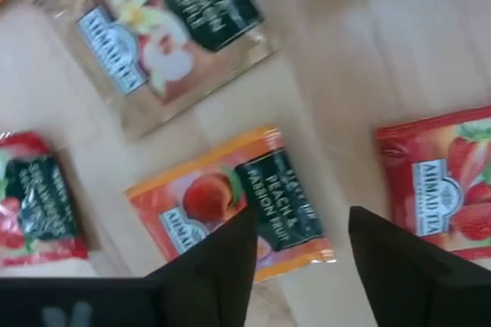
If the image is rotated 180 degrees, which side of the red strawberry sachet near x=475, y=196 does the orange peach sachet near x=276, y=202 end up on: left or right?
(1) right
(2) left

1

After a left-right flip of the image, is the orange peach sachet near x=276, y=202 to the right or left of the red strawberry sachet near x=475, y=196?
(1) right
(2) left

1

